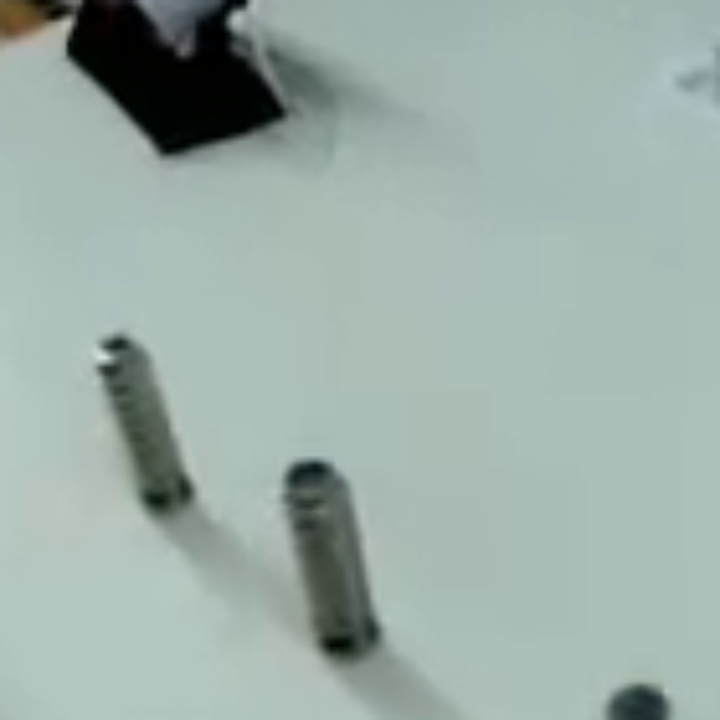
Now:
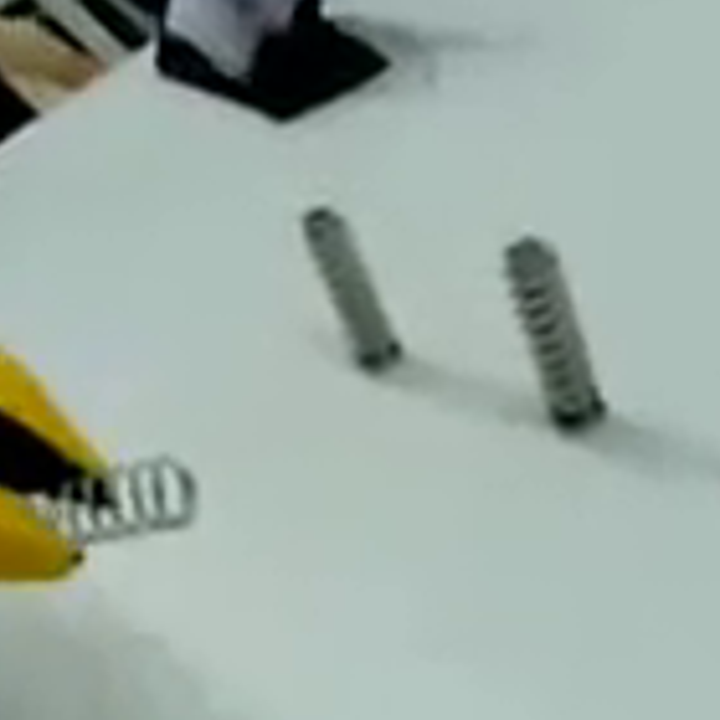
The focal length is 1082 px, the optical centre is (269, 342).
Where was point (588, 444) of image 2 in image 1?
[350, 678]
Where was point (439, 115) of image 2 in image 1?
[324, 190]
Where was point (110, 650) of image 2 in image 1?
out of view
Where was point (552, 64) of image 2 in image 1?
[460, 160]
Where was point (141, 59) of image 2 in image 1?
[58, 32]
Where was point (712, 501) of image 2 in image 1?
out of view
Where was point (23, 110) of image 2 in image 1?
out of view
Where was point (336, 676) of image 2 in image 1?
out of view
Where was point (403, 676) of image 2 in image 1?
out of view
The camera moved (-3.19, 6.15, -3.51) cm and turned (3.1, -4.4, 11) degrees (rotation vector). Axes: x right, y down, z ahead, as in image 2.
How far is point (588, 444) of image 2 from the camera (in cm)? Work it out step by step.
In image 1: (350, 678)
Lens distortion: too large to triangulate
Depth by eye ≈ 28.8 cm
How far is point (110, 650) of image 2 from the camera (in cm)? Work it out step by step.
In image 1: out of view, so can't triangulate
Depth by eye ≈ 29.9 cm
